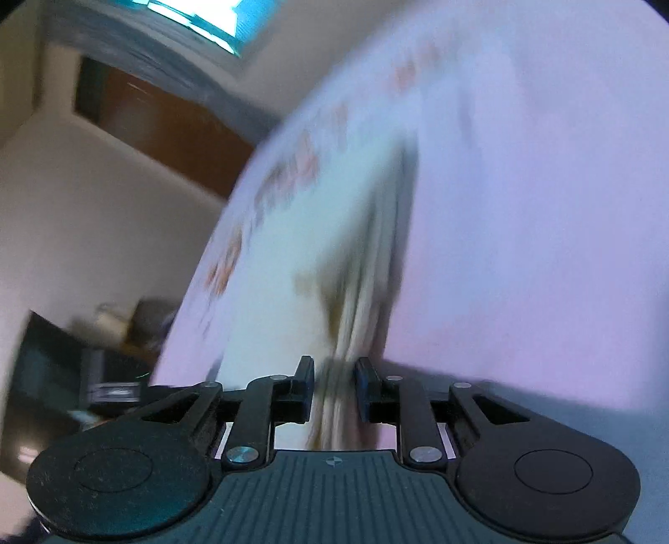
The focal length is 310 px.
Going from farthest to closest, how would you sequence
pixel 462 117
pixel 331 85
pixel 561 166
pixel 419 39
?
pixel 331 85 > pixel 419 39 > pixel 462 117 > pixel 561 166

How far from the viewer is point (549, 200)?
118mm

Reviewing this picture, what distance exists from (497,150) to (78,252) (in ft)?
8.259

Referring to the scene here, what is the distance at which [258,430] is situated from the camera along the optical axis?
0.067m

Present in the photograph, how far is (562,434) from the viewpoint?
54 mm

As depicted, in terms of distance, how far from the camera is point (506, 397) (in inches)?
3.98

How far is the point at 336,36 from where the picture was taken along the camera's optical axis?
4.091 ft

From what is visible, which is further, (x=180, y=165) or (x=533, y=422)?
(x=180, y=165)

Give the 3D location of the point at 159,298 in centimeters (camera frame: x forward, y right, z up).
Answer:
(206.4, -131.1, -5.7)

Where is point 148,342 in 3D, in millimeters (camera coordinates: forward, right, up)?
(1727, -1202, -333)

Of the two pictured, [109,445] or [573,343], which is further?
[573,343]

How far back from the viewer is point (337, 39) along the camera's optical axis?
4.139ft

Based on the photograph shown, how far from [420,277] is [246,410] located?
121mm

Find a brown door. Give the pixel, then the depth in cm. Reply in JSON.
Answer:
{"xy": [167, 125], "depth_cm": 186.7}

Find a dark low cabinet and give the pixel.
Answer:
(54, 376)

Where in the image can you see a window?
(196, 13)

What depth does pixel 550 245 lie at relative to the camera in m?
0.112

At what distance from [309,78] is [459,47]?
1582mm

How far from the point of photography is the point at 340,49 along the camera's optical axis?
1307mm

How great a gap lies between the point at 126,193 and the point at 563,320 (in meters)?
2.775
